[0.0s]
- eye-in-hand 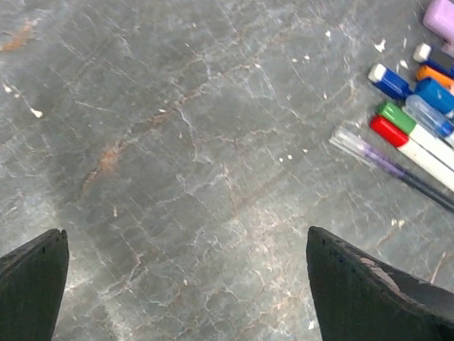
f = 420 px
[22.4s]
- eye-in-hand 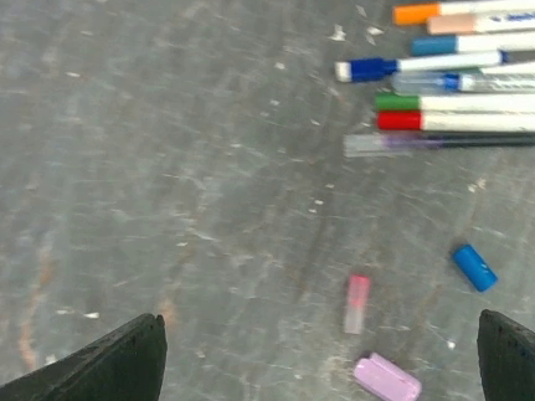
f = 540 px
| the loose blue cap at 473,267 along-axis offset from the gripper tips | 0.134 m |
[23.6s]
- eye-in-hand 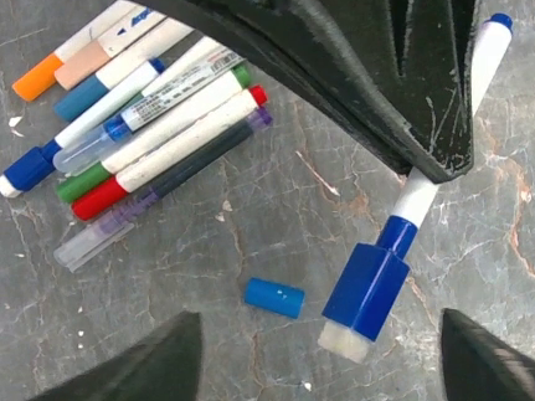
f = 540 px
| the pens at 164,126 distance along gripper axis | 0.156 m |
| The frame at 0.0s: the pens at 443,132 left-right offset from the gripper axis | right: 0.198 m |
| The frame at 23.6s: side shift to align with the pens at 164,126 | left: 0.083 m |
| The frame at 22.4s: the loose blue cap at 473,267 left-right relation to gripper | right |
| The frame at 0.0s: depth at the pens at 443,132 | 0.323 m |
